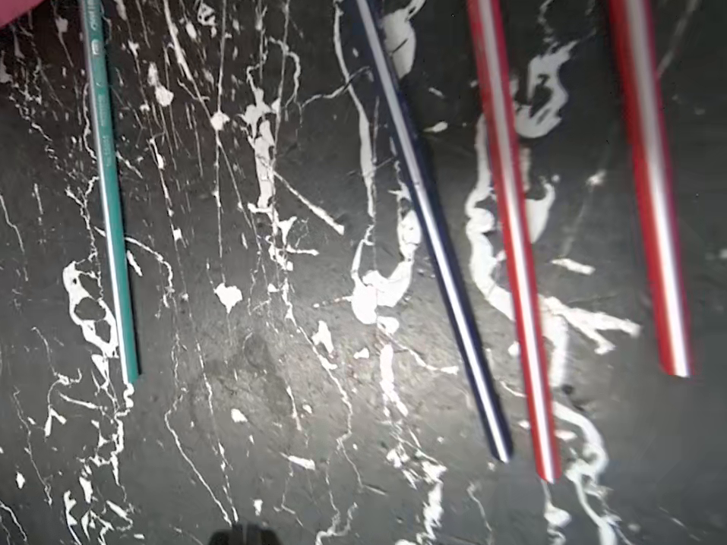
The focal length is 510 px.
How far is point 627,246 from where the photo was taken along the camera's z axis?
165 mm

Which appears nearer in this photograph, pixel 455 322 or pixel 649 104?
pixel 649 104

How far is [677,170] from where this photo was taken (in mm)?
157

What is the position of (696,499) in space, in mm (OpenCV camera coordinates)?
(98, 65, 185)

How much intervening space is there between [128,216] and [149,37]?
0.07 m

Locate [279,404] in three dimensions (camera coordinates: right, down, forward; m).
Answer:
(-0.035, 0.050, 0.204)

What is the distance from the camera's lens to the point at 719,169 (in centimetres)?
15.6

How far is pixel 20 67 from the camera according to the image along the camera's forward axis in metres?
0.18

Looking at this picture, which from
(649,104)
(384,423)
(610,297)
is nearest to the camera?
(649,104)

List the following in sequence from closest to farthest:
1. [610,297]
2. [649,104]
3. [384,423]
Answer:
[649,104], [610,297], [384,423]

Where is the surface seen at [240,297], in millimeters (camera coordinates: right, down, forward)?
(-49, 9, 193)

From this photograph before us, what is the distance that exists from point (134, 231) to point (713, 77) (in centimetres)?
18.5

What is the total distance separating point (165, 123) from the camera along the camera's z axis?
17.7 centimetres

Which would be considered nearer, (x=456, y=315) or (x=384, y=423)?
(x=456, y=315)

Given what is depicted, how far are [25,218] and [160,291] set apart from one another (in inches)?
2.87

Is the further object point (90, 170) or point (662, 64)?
point (90, 170)

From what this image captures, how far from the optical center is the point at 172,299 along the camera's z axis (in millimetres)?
199

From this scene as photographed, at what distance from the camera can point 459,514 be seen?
0.667 ft

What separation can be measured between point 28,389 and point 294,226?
17.1cm

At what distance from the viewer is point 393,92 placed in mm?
156

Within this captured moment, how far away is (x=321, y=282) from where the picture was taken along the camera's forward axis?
18.5 centimetres

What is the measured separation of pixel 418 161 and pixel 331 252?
1.65 inches

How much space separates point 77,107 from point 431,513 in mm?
201
